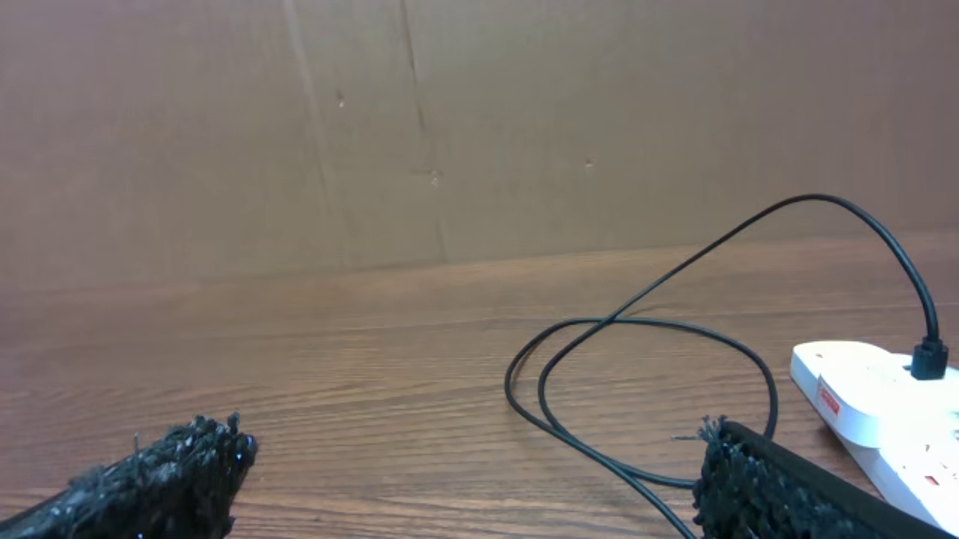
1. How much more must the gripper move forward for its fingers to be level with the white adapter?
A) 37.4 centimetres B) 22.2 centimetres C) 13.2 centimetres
C
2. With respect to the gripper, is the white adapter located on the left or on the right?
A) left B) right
B
